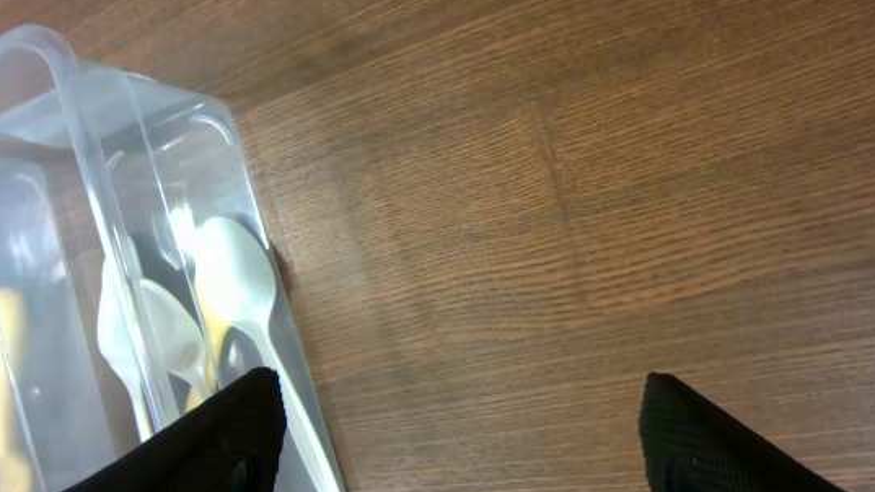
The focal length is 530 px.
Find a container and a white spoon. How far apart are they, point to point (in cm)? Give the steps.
Container: pixel (48, 188), depth ~ 33.3 cm
White spoon: pixel (178, 333), depth ~ 28.7 cm
Offset in the image plane ~ 13.5 cm
Depth offset = 33.3 - 28.7 = 4.6 cm
Distance = sqrt(offset in the image plane**2 + depth offset**2) = sqrt(13.5**2 + 4.6**2) = 14.3 cm
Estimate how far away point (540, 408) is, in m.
0.244
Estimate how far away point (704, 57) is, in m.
0.215
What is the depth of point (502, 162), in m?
0.243
